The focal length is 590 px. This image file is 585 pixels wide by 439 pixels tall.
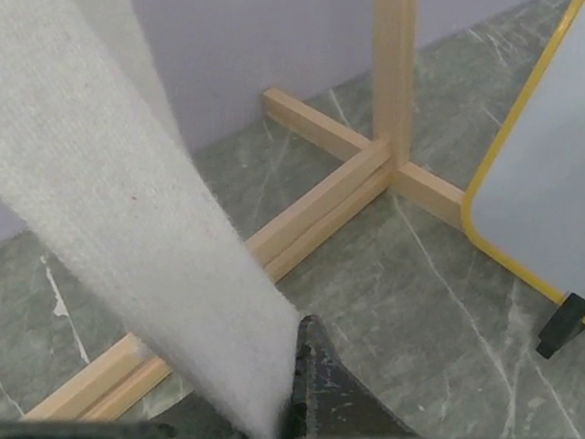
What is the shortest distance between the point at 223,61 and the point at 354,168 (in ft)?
0.494

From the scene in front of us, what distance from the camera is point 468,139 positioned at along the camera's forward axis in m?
0.462

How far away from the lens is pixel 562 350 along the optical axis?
1.071ft

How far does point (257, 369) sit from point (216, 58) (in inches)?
15.84

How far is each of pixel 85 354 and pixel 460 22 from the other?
450mm

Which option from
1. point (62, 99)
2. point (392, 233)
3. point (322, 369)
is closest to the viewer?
point (62, 99)

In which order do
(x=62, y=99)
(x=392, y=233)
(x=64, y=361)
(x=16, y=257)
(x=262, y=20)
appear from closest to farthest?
(x=62, y=99) → (x=64, y=361) → (x=392, y=233) → (x=16, y=257) → (x=262, y=20)

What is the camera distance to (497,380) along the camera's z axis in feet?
1.046

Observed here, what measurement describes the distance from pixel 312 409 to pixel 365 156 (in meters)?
0.323

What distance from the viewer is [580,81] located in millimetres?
318

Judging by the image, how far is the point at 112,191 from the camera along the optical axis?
0.073 m

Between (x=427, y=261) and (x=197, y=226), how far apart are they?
31.8 centimetres

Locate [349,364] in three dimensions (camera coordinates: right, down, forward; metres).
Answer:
(0.034, 0.085, 0.338)

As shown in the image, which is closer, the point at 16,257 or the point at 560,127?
the point at 560,127

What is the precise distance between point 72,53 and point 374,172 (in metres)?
0.351

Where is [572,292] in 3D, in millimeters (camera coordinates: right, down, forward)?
(157, 41, 316)

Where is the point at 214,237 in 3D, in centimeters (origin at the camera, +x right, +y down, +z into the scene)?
(-1.1, 0.3, 8.7)

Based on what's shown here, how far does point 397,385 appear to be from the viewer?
0.325 metres

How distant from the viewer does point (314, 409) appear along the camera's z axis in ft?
0.273

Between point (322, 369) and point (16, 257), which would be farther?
point (16, 257)

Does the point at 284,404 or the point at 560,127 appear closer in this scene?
the point at 284,404

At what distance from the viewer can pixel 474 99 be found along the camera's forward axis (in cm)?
49.7

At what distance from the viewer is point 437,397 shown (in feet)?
1.040
